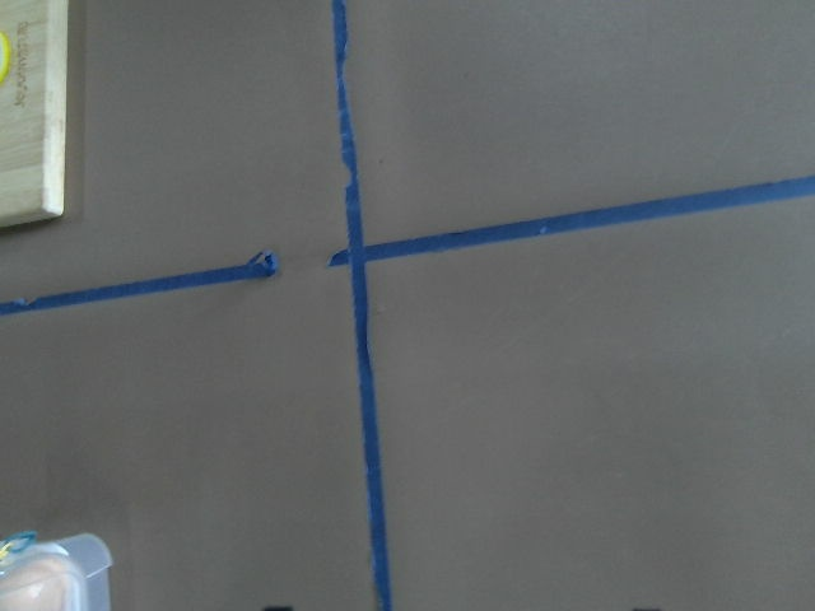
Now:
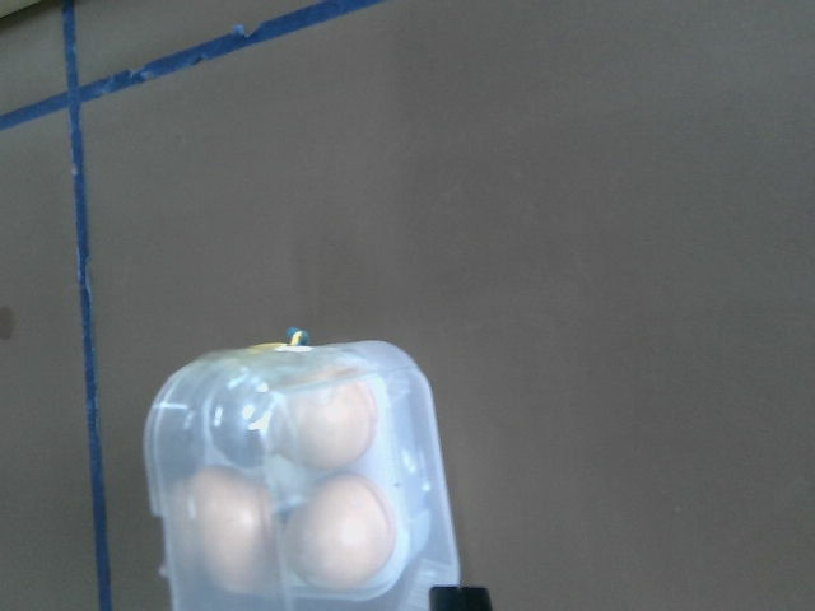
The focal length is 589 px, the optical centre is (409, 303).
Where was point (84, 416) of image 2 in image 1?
out of view
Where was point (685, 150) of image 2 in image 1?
[264, 424]
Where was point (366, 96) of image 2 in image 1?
[92, 358]
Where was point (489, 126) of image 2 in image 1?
[162, 392]
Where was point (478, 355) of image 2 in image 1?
[147, 545]
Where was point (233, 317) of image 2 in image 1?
out of view
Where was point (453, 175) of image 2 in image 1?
[140, 420]
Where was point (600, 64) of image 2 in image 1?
[223, 363]
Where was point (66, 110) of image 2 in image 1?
out of view
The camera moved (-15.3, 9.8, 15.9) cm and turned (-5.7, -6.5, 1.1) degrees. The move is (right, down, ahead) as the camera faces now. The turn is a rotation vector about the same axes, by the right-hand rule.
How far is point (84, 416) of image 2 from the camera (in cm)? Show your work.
Match in image 1: out of view, so can't triangulate
Depth by eye ≈ 35.1 cm
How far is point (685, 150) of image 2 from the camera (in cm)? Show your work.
Match in image 1: (264, 424)
Lens distortion: small
Corrected for the turn = (264, 424) rotated by (5.7, 6.5, -1.1) degrees = (337, 364)
Shift in x = 337 - 685 = -348 px
Pixels from centre = 337 - 409 = -72 px
Depth = (focal length * move right - pixels from centre * move ahead) / shift = (589 * (-15.3) - (-72) * 15.9) / (-348) = (-9011.7 - (-1144.8)) / (-348) = -7866.9 / (-348) = 22.6 cm
